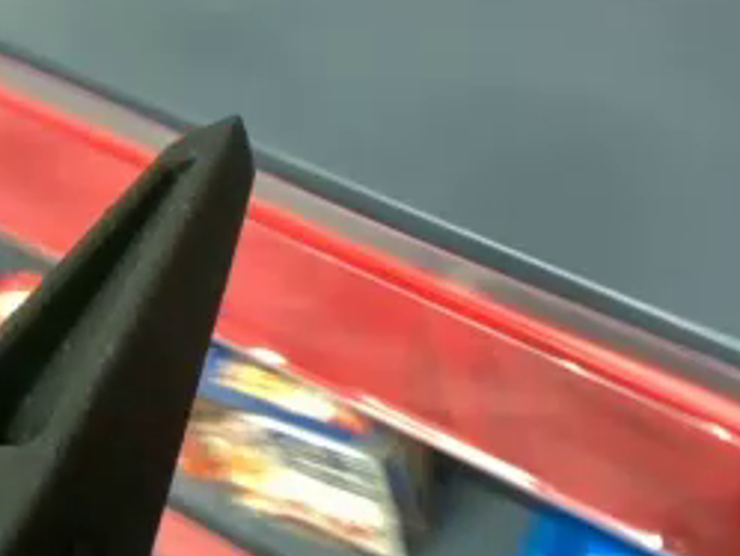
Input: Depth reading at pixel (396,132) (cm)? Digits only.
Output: 20.9
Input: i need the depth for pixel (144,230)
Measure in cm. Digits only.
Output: 10.6
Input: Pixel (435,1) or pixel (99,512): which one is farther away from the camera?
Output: pixel (435,1)
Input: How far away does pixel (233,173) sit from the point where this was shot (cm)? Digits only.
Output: 12.1
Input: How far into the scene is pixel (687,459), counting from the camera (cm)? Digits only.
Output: 16.9
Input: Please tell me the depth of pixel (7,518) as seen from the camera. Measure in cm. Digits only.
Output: 7.6
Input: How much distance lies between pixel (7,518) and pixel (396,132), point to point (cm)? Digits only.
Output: 14.5
